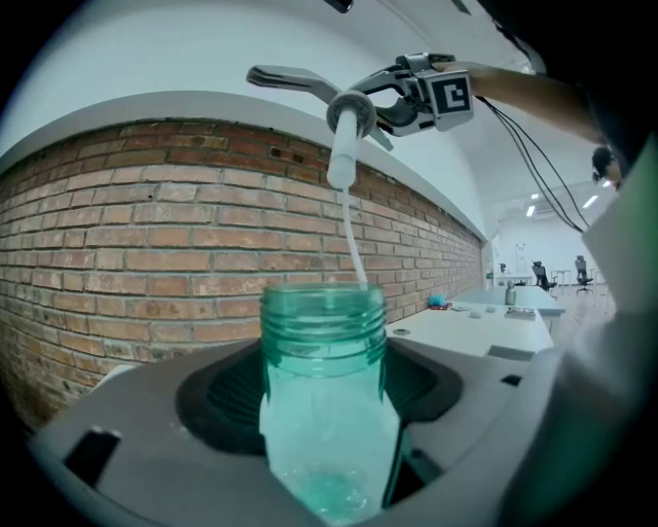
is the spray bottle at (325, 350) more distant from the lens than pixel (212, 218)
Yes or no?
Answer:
no
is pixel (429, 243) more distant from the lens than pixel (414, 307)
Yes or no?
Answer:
yes
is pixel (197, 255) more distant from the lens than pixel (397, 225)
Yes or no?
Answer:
no
